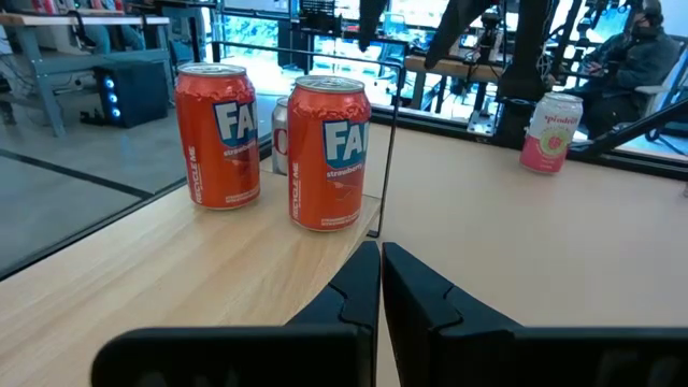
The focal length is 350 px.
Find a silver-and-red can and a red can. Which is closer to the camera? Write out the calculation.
Silver-and-red can: at (557, 114), depth ≈ 55.7 cm
Red can: at (216, 92), depth ≈ 27.4 cm
Depths: 27.4 < 55.7
Answer: red can
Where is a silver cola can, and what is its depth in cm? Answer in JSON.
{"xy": [277, 123], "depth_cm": 39.2}
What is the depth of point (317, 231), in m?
0.306
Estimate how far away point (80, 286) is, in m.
0.229
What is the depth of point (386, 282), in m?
0.090
